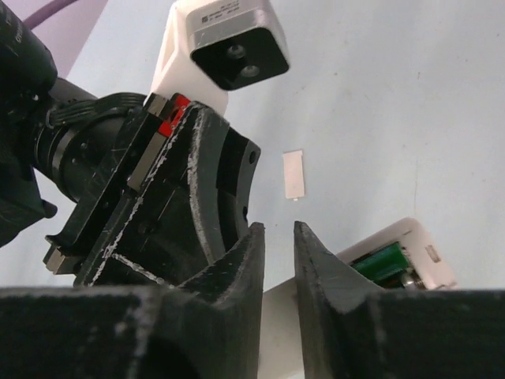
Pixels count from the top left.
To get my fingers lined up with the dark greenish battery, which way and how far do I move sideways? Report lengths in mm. Right by 40 mm
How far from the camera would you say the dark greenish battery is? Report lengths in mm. 132 mm
